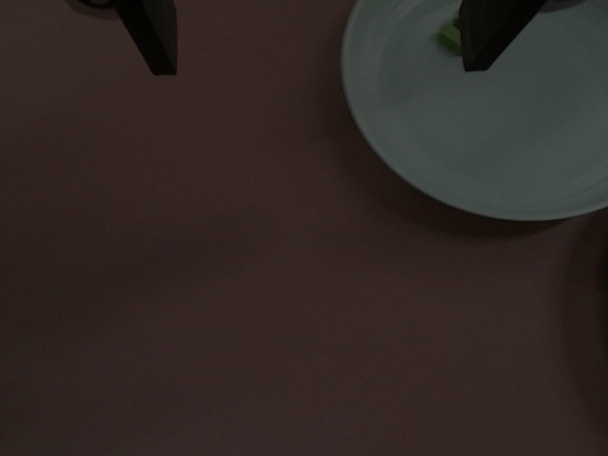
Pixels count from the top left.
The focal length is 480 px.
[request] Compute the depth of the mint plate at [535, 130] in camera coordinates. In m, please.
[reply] 0.292
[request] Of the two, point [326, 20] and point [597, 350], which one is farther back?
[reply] point [326, 20]
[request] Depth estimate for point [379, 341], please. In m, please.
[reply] 0.270
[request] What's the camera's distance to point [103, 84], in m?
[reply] 0.331
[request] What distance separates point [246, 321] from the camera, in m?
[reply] 0.278
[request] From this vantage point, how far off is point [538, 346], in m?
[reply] 0.263
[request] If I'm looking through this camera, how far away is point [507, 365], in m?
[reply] 0.262
